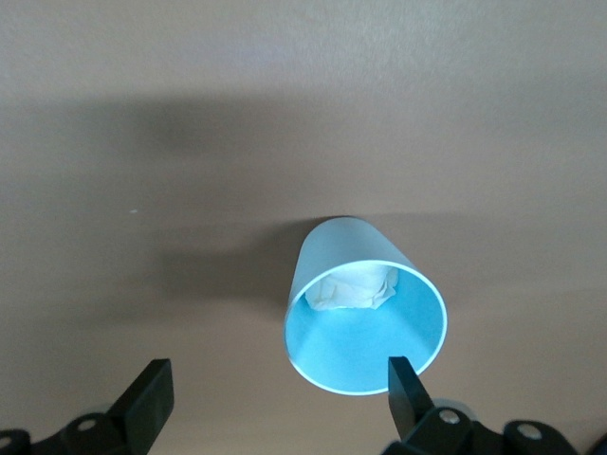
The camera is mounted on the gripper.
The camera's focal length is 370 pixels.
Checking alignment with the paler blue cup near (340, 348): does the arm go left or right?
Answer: Right, no doubt.
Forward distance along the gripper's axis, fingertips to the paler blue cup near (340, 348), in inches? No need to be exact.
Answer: 2 inches from the fingertips.
